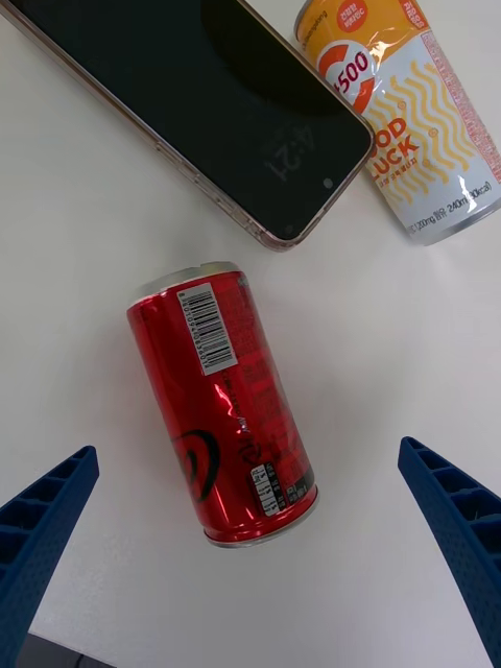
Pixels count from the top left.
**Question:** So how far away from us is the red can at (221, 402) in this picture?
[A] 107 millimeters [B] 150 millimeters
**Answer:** B

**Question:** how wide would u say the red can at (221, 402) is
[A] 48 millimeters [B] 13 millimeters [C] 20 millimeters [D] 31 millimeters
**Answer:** A

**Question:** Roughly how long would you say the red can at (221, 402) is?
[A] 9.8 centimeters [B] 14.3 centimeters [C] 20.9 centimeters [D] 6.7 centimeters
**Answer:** A

